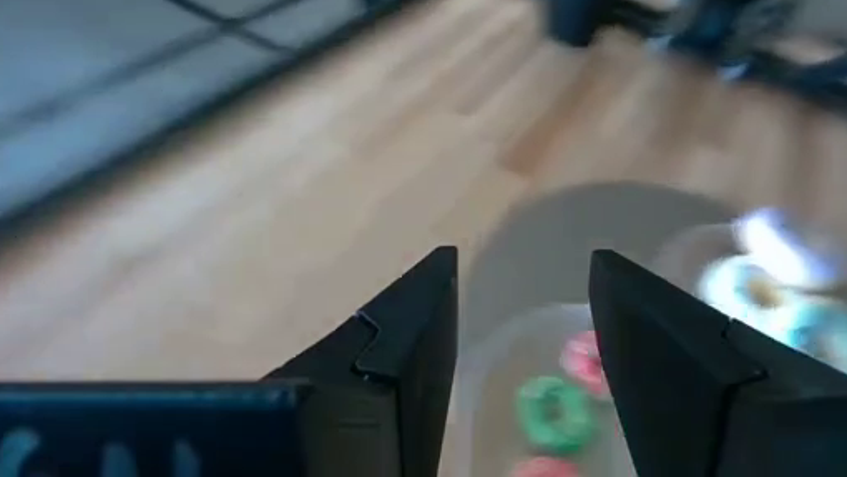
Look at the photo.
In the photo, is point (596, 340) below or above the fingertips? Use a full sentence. In the photo, point (596, 340) is below the fingertips.
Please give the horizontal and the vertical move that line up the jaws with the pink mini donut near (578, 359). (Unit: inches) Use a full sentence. To line the gripper up with the pink mini donut near (578, 359), it should move 2.1 in to the right and 7.2 in down.
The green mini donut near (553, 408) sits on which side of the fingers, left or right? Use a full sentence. In the photo, the green mini donut near (553, 408) is found to the right of the gripper.
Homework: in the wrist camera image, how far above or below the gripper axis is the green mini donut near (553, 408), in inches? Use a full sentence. In the tool frame, the up-or-down offset from the tool line to the green mini donut near (553, 408) is 7.6 in down.
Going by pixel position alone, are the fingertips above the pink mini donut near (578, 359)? Yes.
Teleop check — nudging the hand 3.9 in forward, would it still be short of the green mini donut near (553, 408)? yes
